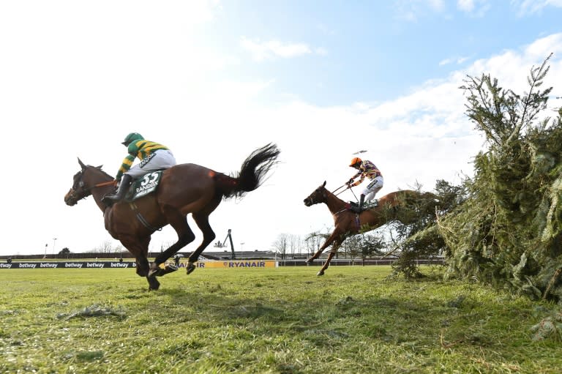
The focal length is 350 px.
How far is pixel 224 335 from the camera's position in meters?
2.78

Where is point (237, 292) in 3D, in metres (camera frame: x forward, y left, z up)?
(6.07, 0.77, -1.85)

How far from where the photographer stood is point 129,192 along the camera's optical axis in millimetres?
6289

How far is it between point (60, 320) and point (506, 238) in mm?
4929

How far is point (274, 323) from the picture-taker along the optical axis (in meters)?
3.20

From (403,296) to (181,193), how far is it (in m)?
3.75

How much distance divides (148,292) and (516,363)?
5611 mm

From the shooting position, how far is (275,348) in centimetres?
245

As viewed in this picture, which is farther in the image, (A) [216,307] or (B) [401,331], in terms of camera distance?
(A) [216,307]

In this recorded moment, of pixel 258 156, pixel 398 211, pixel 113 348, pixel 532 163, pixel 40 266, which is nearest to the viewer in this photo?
pixel 113 348

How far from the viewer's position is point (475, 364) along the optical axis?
2.05 metres

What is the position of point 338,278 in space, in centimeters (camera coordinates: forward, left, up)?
(877, -146, -232)

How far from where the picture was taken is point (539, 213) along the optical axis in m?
2.97

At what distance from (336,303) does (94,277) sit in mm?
12048

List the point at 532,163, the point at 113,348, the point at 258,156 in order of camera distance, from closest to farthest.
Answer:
the point at 113,348, the point at 532,163, the point at 258,156

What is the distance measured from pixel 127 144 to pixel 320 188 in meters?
5.17

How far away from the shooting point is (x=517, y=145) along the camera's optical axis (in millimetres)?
3803

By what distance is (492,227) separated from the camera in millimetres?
4008

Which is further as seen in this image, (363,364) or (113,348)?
(113,348)

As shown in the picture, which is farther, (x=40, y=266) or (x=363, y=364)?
(x=40, y=266)

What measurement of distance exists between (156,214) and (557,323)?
5637 mm

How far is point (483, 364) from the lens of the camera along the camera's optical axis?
2.04 metres

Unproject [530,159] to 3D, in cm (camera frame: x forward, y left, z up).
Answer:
(358, -259, 29)
